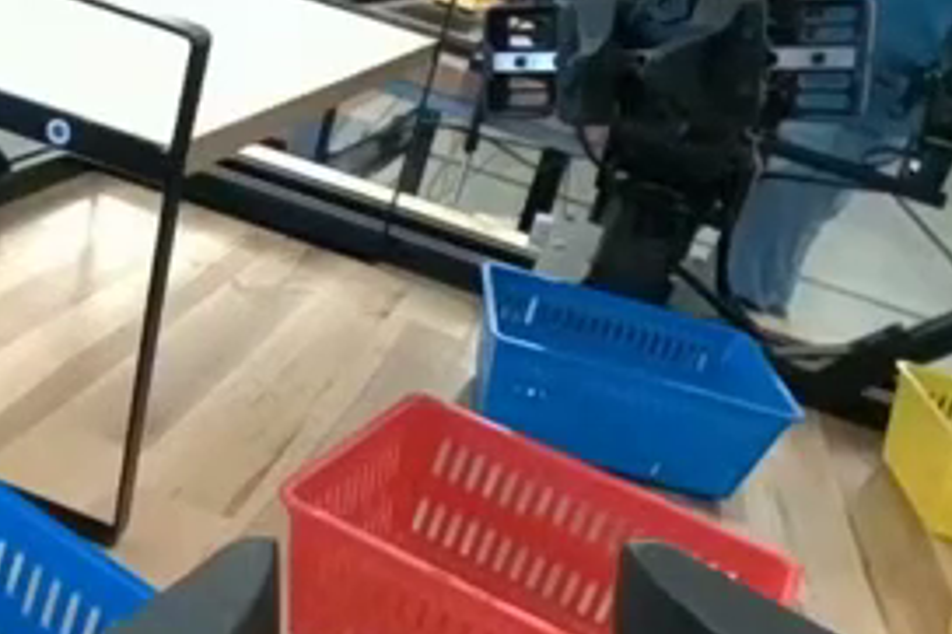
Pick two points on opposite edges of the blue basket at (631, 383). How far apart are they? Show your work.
Physical size ~ 14.4 cm
Edge pixels: (481, 348), (782, 430)
Apparent size = sqrt((782 - 481)**2 + (430 - 348)**2) = 312 px
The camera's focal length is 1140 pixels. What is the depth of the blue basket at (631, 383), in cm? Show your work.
Depth = focal length * physical size / apparent size = 1140 * 14.4 / 312 = 52.6 cm
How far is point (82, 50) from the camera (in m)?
0.385
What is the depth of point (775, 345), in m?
0.732
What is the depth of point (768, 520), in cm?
55.6
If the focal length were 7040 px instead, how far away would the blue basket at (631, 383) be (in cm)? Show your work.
Depth = focal length * physical size / apparent size = 7040 * 14.4 / 312 = 324.9 cm
